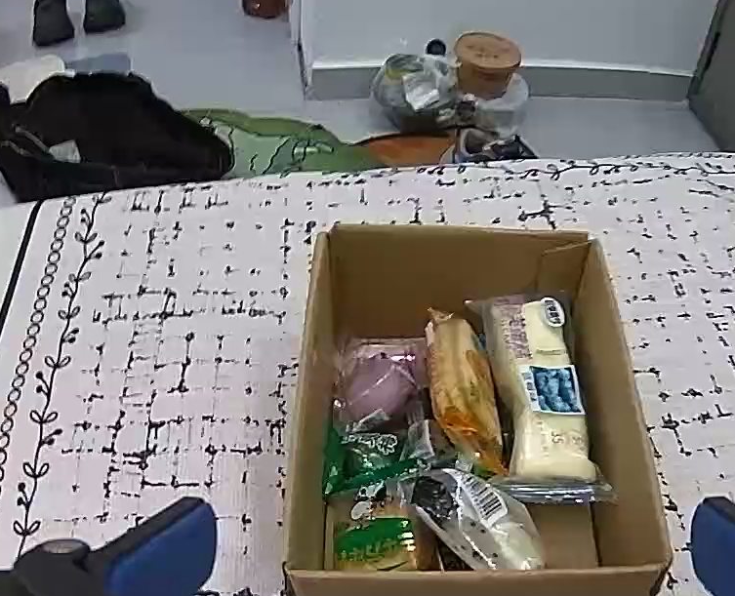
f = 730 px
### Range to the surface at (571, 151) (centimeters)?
147.2 cm

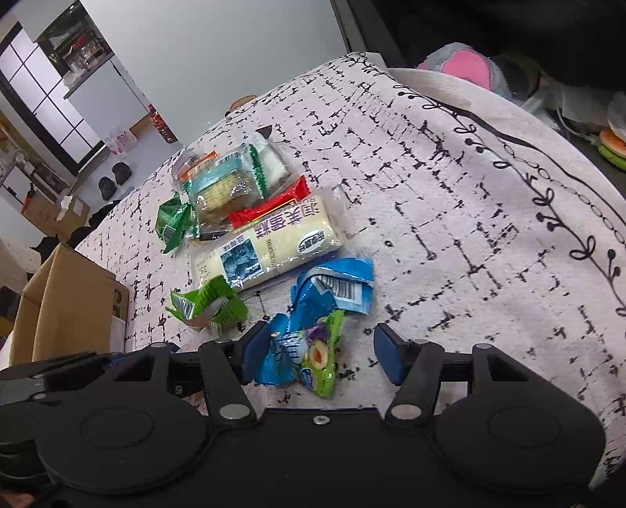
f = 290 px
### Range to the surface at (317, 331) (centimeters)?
14.9 cm

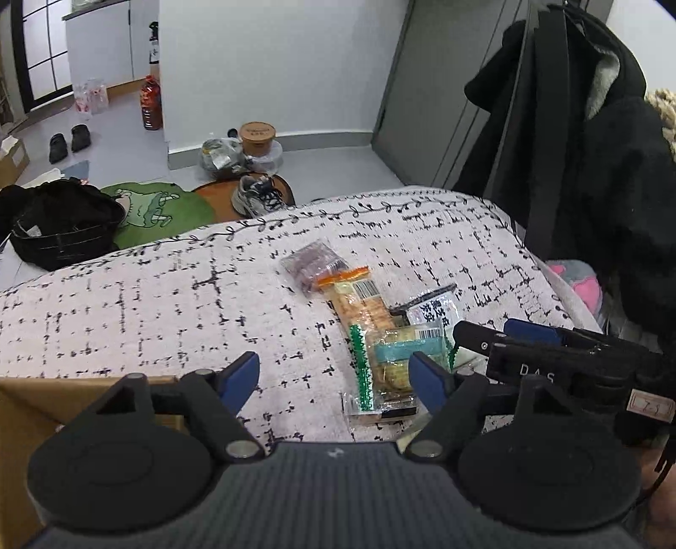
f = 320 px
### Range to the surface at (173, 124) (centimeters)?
100.0 cm

